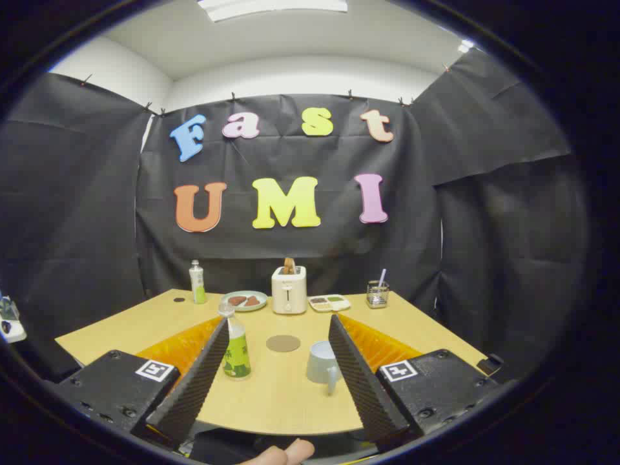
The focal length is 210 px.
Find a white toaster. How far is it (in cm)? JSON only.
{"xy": [289, 290], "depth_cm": 72.0}
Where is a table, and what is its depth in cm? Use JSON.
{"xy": [147, 326], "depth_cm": 52.2}
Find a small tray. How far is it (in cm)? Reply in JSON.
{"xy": [329, 302], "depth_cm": 79.2}
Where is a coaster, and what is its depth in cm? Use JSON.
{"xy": [283, 343], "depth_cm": 51.4}
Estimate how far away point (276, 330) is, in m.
0.599
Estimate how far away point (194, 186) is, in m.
1.089
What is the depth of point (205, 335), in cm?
11.2
